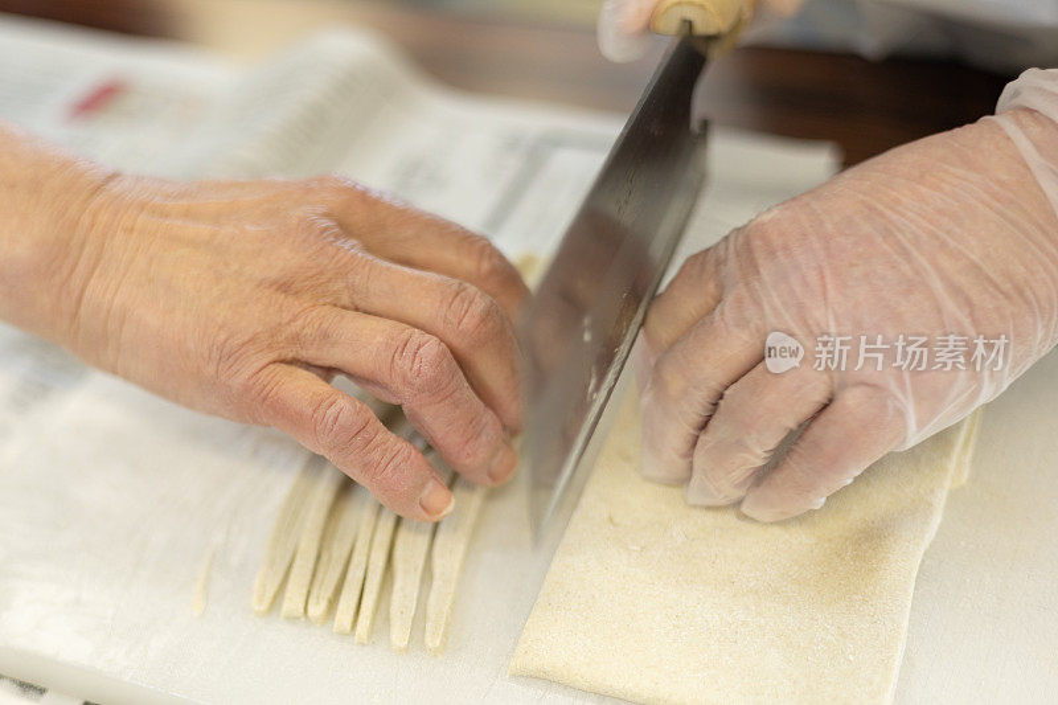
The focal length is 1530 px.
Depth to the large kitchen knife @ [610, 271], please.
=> 50.8 centimeters.
